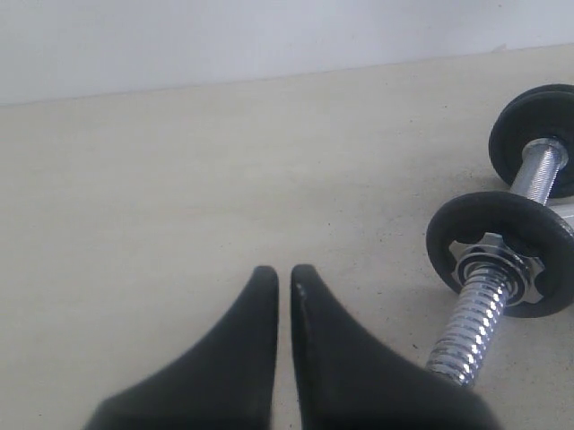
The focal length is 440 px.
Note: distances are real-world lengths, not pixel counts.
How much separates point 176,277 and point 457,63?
1.619ft

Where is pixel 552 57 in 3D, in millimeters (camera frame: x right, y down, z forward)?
(362, -187, 606)

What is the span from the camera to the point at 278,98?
59.0cm

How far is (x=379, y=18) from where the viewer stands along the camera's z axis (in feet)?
2.006

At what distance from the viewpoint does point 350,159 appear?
457 mm

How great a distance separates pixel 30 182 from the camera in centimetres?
48.1

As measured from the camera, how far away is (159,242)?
384 mm

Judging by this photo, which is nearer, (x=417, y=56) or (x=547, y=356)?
(x=547, y=356)

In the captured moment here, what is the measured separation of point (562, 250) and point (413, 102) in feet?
1.115

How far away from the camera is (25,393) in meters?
0.283

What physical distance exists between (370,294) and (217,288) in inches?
4.51

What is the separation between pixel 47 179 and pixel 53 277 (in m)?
0.161

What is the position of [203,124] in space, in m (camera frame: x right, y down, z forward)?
(-0.102, -0.089, 0.550)

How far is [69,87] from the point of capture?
2.065 ft

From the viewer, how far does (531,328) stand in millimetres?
286

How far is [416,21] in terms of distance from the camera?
2.031 feet

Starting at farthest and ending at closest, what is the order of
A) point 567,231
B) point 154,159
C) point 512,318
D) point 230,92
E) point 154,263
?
point 230,92, point 154,159, point 154,263, point 512,318, point 567,231

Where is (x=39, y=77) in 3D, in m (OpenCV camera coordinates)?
(-0.341, -0.163, 0.617)

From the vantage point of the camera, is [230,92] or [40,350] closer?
[40,350]

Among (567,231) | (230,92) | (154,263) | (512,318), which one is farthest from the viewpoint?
(230,92)

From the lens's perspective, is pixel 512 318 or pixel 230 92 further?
pixel 230 92

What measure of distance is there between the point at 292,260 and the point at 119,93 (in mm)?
431

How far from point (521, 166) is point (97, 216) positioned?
382 mm
